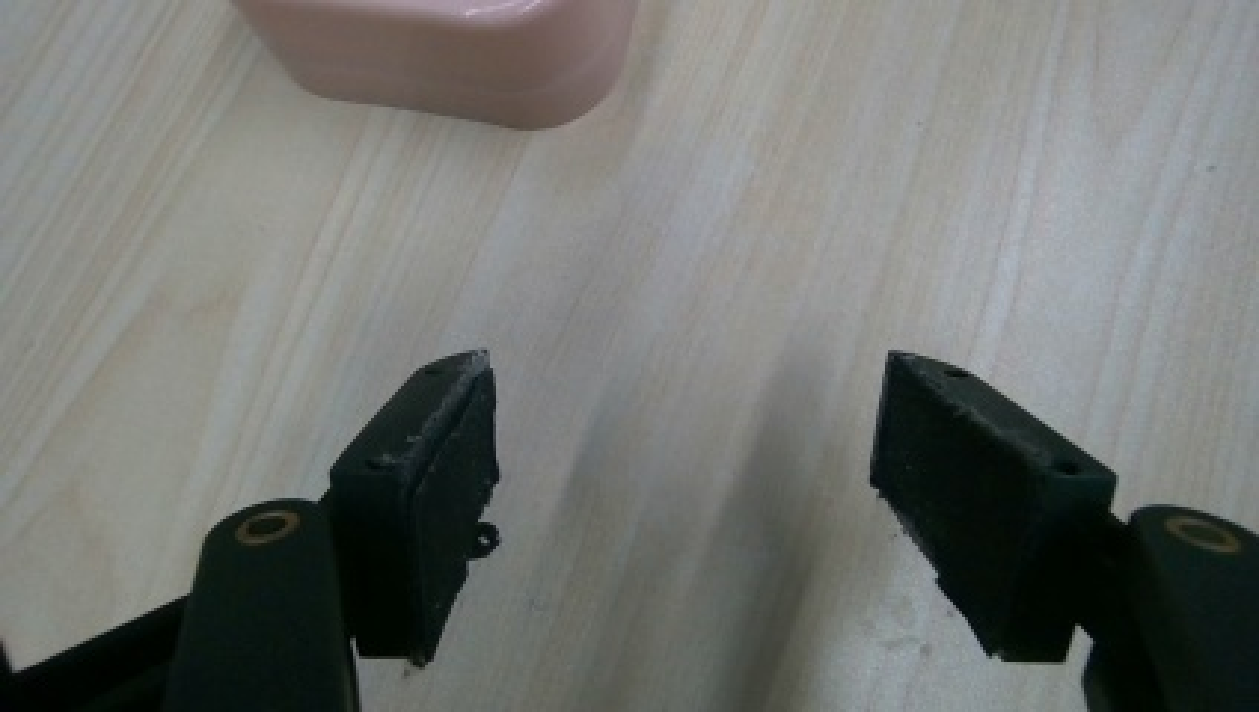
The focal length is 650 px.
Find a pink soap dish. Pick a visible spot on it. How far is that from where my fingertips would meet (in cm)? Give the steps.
Where the fingertips would meet: at (684, 399), depth ≈ 11.4 cm
Pink soap dish: at (509, 63), depth ≈ 12.7 cm
Forward = object depth - fingertip depth = 12.7 - 11.4 = 1.3 cm
Right of the fingertips ≈ -3.3 cm
Down from the fingertips ≈ -6.5 cm
Total distance = √(forward² + right² + down²) = √(1.3² + (-3.3)² + (-6.5)²) = 7.4 cm
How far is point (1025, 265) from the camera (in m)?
0.13
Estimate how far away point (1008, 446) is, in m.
0.07
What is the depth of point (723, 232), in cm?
13.9
